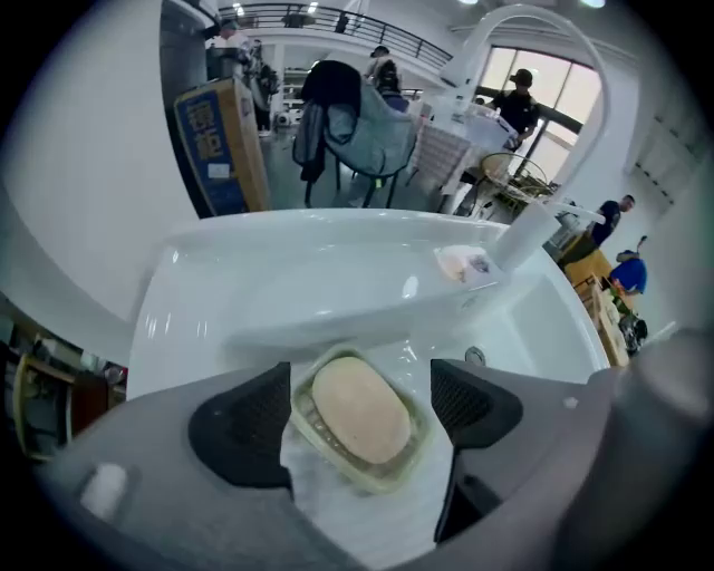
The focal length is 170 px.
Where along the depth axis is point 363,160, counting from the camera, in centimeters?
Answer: roughly 62.7cm
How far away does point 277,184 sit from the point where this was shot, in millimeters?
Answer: roughly 1205mm
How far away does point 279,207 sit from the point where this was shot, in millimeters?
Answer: roughly 1017mm
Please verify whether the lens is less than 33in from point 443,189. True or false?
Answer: false
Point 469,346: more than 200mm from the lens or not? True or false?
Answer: true
